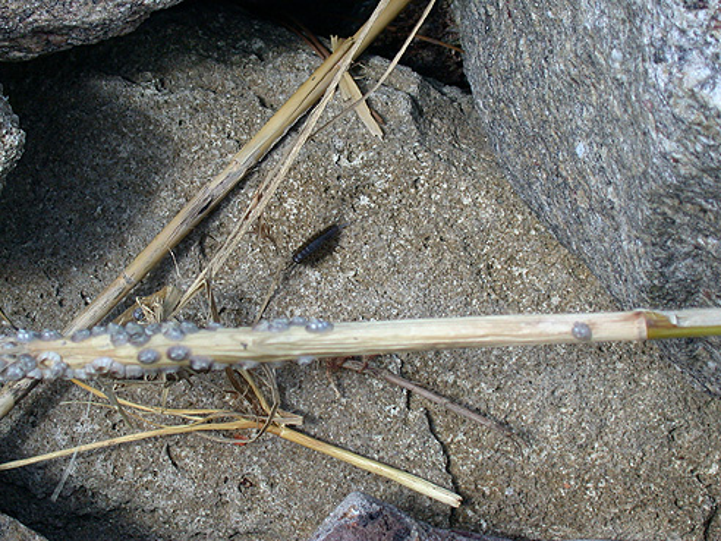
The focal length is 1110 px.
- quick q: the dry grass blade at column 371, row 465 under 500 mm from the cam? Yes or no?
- yes
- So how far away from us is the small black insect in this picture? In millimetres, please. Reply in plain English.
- That's 263 mm.
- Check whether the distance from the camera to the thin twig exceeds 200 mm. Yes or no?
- yes
